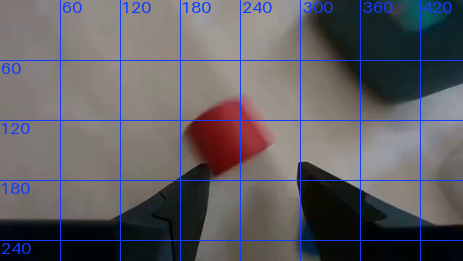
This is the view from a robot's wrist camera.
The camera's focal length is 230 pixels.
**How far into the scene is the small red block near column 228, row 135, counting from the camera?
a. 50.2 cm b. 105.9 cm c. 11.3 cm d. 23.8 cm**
c

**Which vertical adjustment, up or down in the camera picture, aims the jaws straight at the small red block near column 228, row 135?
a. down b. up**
b

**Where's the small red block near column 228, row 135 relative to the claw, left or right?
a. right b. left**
b

